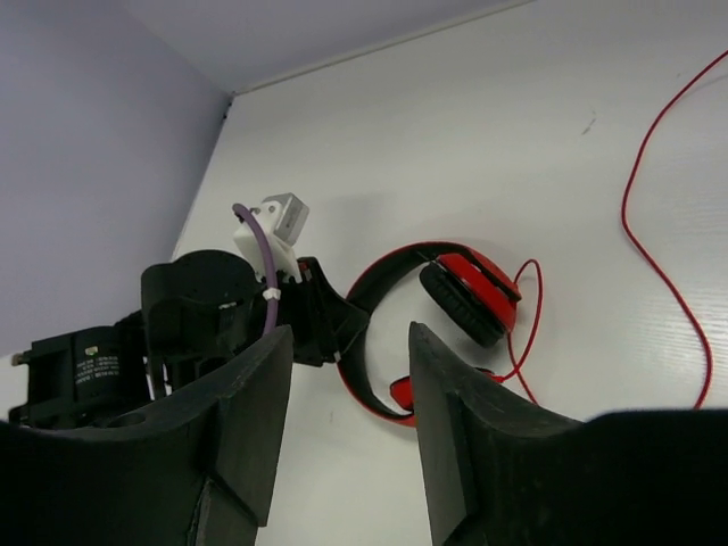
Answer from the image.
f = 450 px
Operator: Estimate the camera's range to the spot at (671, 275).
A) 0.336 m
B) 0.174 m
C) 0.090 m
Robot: A
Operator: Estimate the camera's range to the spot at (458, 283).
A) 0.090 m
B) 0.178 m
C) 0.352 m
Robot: C
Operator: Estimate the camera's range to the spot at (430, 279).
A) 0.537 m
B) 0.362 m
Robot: B
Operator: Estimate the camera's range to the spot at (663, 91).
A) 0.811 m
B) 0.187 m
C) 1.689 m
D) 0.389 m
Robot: D
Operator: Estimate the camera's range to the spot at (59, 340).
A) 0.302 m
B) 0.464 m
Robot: A
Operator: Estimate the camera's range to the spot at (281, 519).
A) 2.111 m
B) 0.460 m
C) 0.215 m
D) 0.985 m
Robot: B
